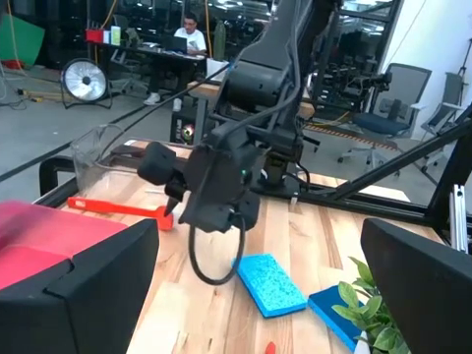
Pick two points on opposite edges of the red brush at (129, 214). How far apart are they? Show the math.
Real size ≈ 17.0 cm
Opposite edges: (75, 209), (172, 218)
Size in pixels = √((172 − 75)² + (218 − 209)²) = 97 px
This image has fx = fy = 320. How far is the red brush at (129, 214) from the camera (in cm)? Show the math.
Distance = focal length × real size ÷ size in pixels = 320 × 17.0 ÷ 97 = 56.1 cm
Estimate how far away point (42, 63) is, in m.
4.79
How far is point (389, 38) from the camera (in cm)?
365.6
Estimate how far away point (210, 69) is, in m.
2.02
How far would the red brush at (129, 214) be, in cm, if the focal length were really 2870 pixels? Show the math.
Distance = focal length × real size ÷ size in pixels = 2870 × 17.0 ÷ 97 = 503.0 cm
